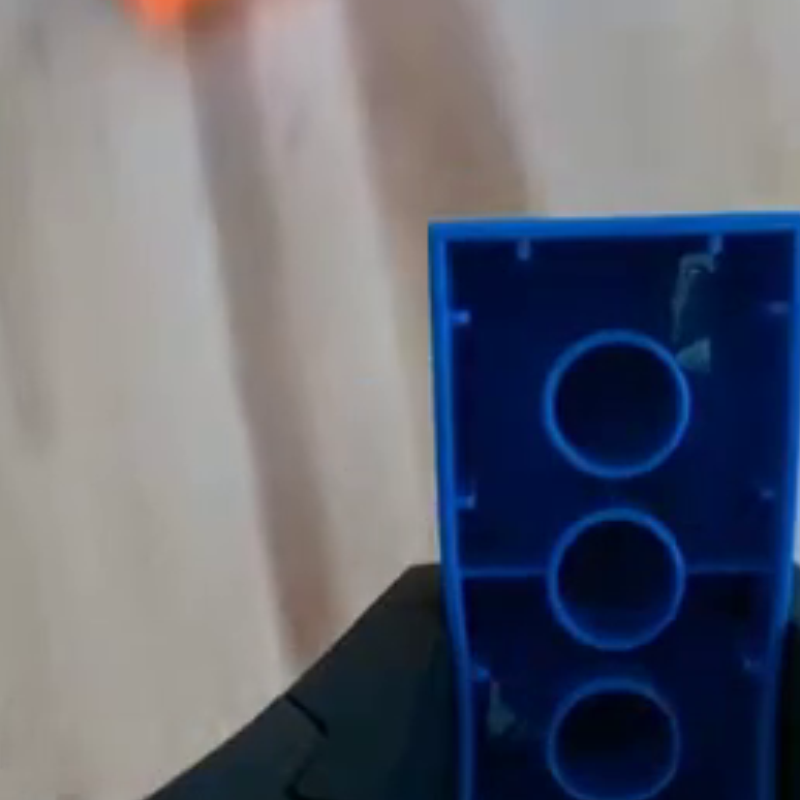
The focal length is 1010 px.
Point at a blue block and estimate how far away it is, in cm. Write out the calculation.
Pixel: (618, 547)
Edges: (445, 566), (790, 561)
Apparent size = √((790 - 445)² + (566 - 561)²) = 345 px
Real size ≈ 3.0 cm
Distance = focal length · real size / apparent size = 1010 · 3.0 / 345 = 8.8 cm
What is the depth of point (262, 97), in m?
0.266
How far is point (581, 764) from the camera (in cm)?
9.2
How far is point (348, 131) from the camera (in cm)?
26.8
